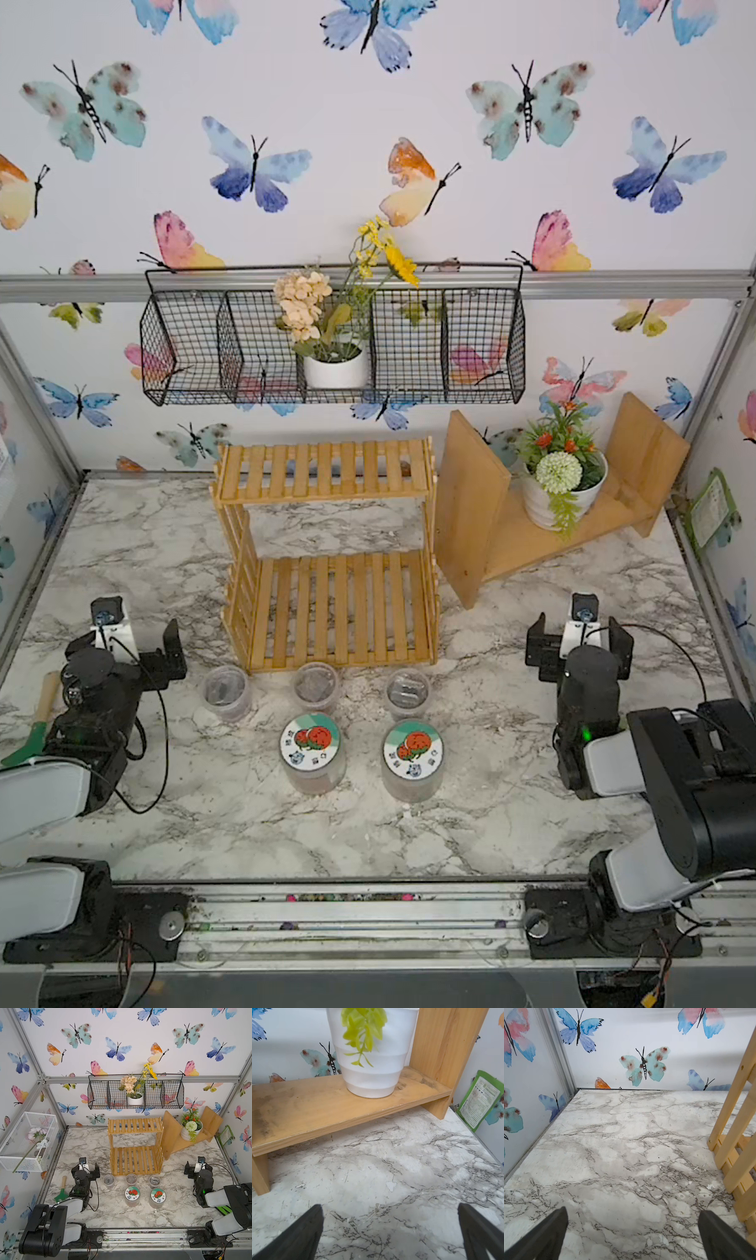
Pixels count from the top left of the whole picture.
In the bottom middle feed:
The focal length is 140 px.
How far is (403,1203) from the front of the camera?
0.196 m

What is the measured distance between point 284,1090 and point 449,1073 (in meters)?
0.310

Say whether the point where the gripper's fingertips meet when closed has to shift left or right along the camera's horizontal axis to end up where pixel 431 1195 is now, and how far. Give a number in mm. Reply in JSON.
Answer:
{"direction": "right", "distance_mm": 73}

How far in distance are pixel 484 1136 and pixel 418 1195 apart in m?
0.274

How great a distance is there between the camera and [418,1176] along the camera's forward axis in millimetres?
228

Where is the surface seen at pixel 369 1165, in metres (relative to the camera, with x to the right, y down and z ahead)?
(-0.013, 0.049, 0.238)

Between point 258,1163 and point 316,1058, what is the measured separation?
314mm

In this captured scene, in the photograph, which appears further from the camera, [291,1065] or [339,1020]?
[291,1065]

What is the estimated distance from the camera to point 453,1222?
18.1 centimetres

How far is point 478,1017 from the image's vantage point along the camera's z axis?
21.9 cm

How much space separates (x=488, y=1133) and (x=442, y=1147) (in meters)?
0.160

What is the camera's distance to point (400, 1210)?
18.8 centimetres

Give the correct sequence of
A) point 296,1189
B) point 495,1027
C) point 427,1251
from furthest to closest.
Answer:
1. point 495,1027
2. point 296,1189
3. point 427,1251

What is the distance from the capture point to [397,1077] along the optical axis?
23.1cm

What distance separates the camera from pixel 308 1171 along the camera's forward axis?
0.729ft

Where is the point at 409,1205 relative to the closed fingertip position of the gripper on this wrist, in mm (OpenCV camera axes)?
(38, 43, 98)

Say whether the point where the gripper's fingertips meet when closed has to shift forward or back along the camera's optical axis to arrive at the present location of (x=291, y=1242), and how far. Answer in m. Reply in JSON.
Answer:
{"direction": "back", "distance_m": 0.024}

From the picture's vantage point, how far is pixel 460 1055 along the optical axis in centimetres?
25.8

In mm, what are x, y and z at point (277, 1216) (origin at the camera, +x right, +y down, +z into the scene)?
(-118, 91, 177)

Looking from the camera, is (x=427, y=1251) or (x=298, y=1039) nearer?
(x=427, y=1251)

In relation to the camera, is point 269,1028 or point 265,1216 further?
point 269,1028

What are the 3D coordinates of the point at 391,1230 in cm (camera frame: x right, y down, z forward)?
(1.7, 11.0, 17.1)

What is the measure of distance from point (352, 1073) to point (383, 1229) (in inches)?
7.94

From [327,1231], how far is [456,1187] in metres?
0.193

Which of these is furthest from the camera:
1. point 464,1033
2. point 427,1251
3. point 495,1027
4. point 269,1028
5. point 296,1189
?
point 269,1028

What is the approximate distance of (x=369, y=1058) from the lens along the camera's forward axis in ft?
0.619

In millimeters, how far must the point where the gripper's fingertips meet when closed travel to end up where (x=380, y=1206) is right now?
105
